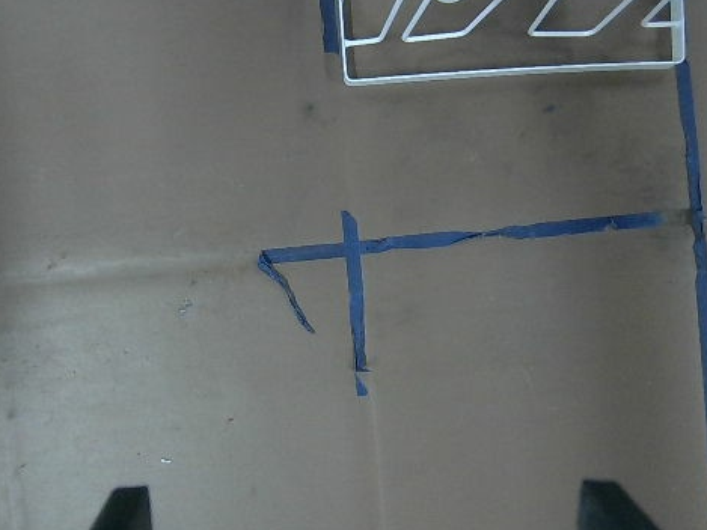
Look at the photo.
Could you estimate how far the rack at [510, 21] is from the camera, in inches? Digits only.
19.1

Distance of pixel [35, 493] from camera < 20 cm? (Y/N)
N

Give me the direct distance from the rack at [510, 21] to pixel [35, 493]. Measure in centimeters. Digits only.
46.2

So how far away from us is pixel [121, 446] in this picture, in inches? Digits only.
18.9

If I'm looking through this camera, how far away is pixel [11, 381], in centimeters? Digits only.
47.2

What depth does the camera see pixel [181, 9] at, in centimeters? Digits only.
47.0

